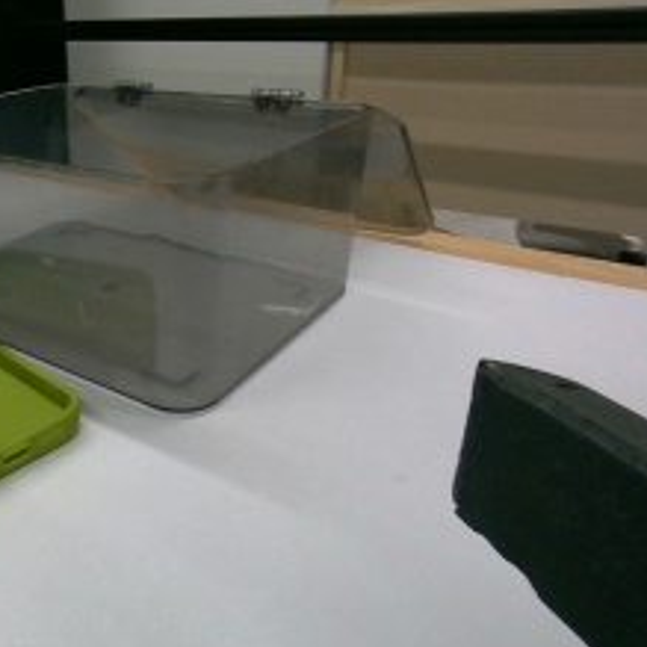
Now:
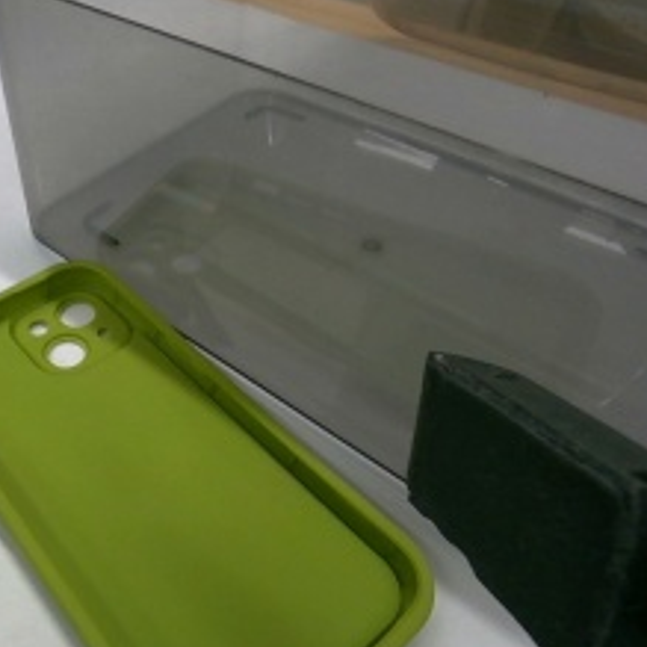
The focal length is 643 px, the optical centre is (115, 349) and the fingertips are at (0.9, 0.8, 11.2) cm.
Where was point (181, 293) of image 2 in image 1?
out of view
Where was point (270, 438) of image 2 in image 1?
[13, 366]
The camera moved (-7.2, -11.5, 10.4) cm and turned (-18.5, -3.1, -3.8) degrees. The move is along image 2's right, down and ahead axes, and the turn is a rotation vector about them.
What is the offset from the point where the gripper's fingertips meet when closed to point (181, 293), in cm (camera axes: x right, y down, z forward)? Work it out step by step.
In image 1: out of view, so can't triangulate
Estimated depth ≈ 20.1 cm
Right of the camera = (x − centre x) × depth / focal length = (181 − 115) × 20.1 / 643 = 2.1 cm
Down from the camera = (y − centre y) × depth / focal length = (293 − 349) × 20.1 / 643 = -1.8 cm
From the fingertips = (right, down, depth) − fingertips = (2.1, -1.8, 20.1) − (0.9, 0.8, 11.2) = (1.2, -2.6, 8.9) cm
Would the fingertips close on that exact spot? no
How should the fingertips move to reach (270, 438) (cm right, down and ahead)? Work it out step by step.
In image 1: (13, 366)
Lens distortion: small
Without the rotation = (13, 366) rotated by (18.5, 3.1, 3.8) degrees = (51, 147)
Parallax in y = 147 − 438 = -291 px
Pixels from centre = 147 − 349 = -202 px
Depth = (focal length × move down − pixels from centre × move ahead) / parallax = (643 × (-11.5) − (-202) × 10.4) / (-291) = (-7394.5 − (-2100.8)) / (-291) = -5293.7 / (-291) = 18.2 cm
Right of the camera = (x − centre x) × depth / focal length = (270 − 115) × 18.2 / 643 = 4.4 cm
Down from the camera = (y − centre y) × depth / focal length = (438 − 349) × 18.2 / 643 = 2.5 cm
From the fingertips = (right, down, depth) − fingertips = (4.4, 2.5, 18.2) − (0.9, 0.8, 11.2) = (3.5, 1.7, 7.0) cm
Would the fingertips close on that exact spot? no
